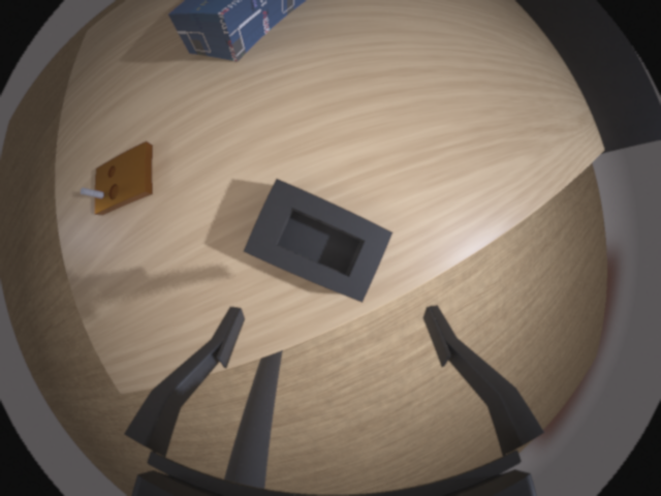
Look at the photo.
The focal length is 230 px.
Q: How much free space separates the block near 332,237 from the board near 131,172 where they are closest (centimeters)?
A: around 11.3 cm
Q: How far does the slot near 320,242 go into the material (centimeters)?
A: around 1.5 cm
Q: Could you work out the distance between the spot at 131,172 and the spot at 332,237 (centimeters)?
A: around 19.7 cm
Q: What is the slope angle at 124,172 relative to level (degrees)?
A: around 0 deg
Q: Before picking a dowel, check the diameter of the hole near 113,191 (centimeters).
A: around 1.6 cm
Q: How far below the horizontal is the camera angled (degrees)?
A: around 83 deg
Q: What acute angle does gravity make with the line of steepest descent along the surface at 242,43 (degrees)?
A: around 0 deg
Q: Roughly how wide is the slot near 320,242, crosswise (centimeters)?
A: around 2.8 cm
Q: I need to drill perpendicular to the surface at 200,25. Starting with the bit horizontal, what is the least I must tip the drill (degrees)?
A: around 0 deg
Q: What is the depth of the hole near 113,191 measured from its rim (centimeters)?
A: around 0.4 cm
